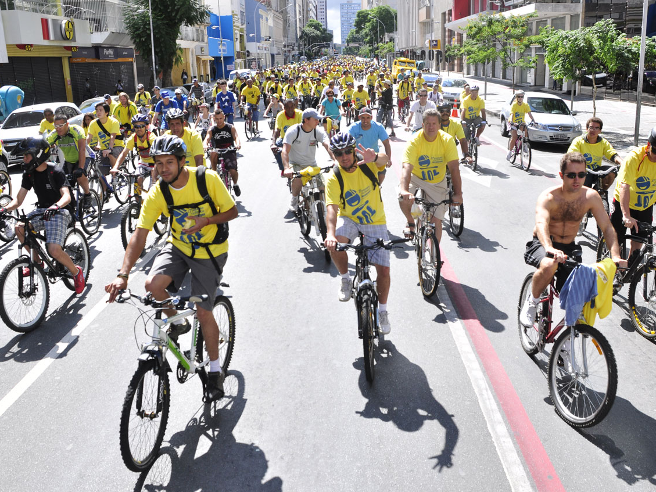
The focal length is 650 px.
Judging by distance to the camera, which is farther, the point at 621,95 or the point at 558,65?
the point at 621,95

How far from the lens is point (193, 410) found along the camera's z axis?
4974 millimetres

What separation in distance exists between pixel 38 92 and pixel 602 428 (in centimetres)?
3774

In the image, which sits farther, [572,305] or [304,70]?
[304,70]

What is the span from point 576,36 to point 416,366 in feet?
61.2

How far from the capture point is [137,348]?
20.1 ft

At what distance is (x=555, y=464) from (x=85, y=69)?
43.9 meters

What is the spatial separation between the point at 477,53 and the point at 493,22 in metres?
1.75

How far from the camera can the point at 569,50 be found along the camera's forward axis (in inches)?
821

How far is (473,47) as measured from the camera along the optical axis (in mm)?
35445

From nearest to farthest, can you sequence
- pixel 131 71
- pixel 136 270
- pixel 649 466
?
pixel 649 466
pixel 136 270
pixel 131 71

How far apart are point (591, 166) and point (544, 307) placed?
15.1ft

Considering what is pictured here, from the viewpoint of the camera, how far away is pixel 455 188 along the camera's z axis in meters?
7.06

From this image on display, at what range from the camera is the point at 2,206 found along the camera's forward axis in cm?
1034

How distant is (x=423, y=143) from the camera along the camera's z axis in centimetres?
770

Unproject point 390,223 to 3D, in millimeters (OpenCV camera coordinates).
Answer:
(1033, -363, 10608)

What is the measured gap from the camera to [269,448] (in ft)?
14.5

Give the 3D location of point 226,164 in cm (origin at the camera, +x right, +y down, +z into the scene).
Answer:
(-186, -151, 1195)

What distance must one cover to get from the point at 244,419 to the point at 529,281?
271 centimetres

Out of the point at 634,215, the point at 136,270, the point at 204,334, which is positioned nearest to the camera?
the point at 204,334

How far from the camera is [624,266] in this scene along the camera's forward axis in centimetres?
456

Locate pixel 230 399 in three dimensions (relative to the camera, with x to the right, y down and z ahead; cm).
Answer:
(-76, 120, 511)

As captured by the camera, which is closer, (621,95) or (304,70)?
(621,95)
